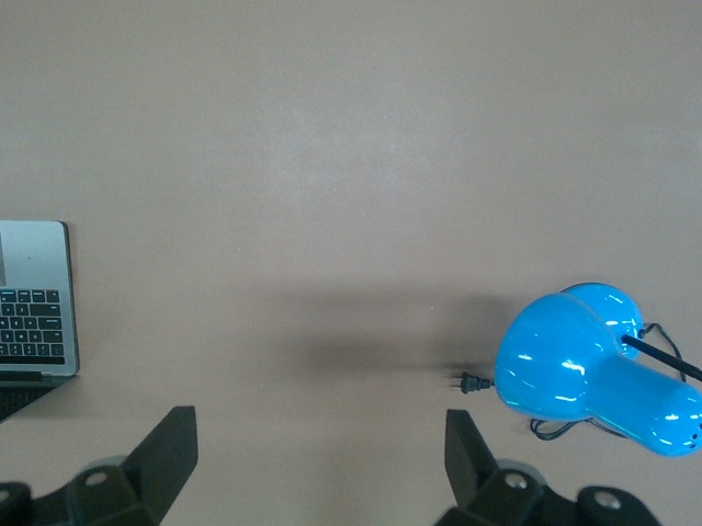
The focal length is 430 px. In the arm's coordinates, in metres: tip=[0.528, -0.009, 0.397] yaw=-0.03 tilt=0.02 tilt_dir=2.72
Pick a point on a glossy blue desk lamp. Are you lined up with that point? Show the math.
Glossy blue desk lamp: pixel (566, 366)
Where the gripper would land: (349, 276)
Offset right in the picture ≈ 0.178 m
Offset up in the picture ≈ -0.043 m
Picture right, in the arm's axes = (cos(yaw), sin(yaw)) = (cos(-0.03), sin(-0.03)) = (1.000, -0.030)
Picture up, in the arm's axes = (-sin(yaw), cos(yaw)) = (0.030, 1.000)
Move = offset right * picture right + offset up * picture up = 0.178 * (1.000, -0.030) + (-0.043) * (0.030, 1.000) = (0.177, -0.048) m
Goal = tip + move = (0.528, -0.009) + (0.177, -0.048) = (0.705, -0.057) m
Distance to move = sqrt(0.177^2 + (-0.048)^2) = 0.183 m
Lined up (within 0.02 m)? 0.183 >= 0.02, so no
